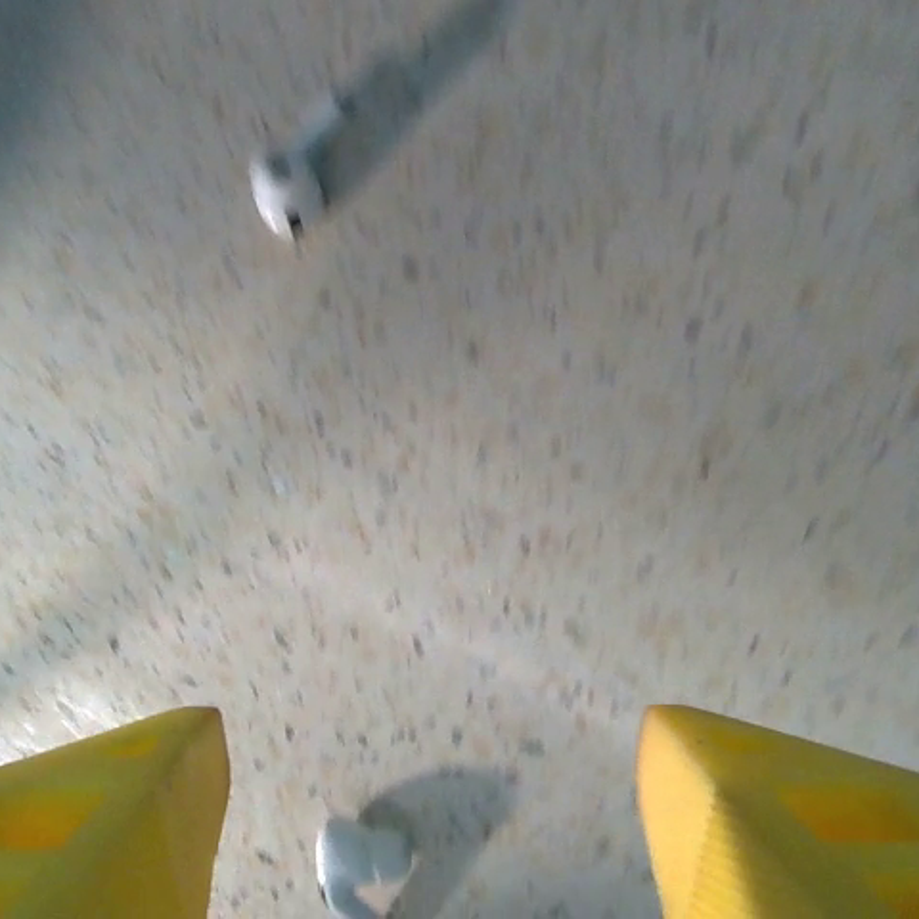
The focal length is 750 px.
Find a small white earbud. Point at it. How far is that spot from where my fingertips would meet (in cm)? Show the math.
Where the fingertips would meet: pixel (431, 745), depth ≈ 9.3 cm
Small white earbud: pixel (364, 864), depth ≈ 18.0 cm
Ahead = object depth − fingertip depth = 18.0 − 9.3 = 8.7 cm
Right of the fingertips ≈ -1.5 cm
Down from the fingertips ≈ 6.1 cm
Distance = √(ahead² + right² + down²) = √(8.7² + (-1.5)² + 6.1²) = 10.7 cm
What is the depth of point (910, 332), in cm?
13.1
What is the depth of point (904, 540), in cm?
13.4
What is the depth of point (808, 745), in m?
0.077
